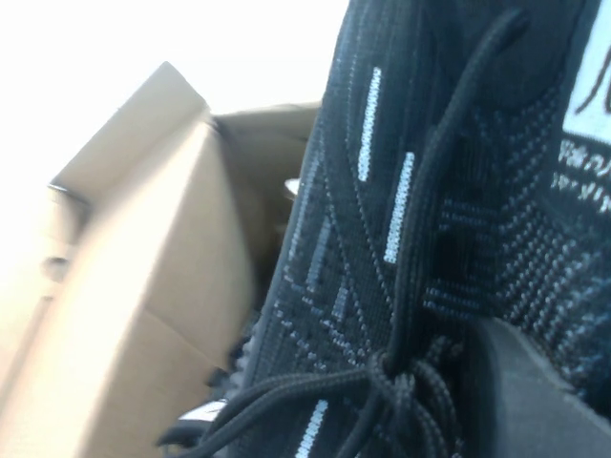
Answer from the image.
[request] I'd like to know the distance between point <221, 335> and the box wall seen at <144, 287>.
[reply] Looks like 6.7 cm.
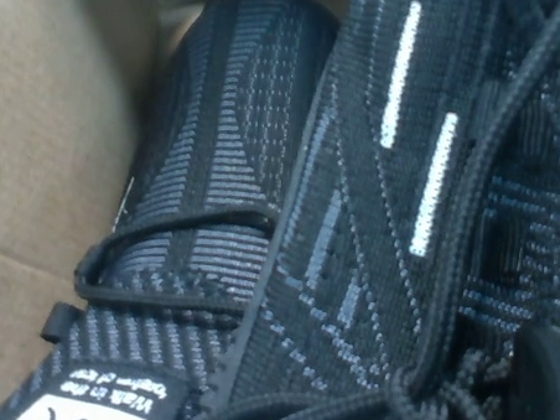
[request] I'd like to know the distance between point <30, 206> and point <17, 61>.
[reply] Looks like 4.4 cm.
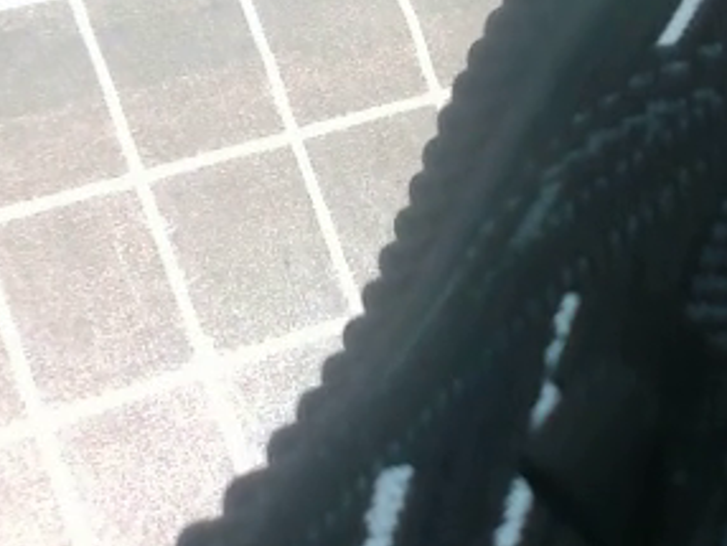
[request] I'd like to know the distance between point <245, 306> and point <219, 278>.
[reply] Looks like 0.9 cm.
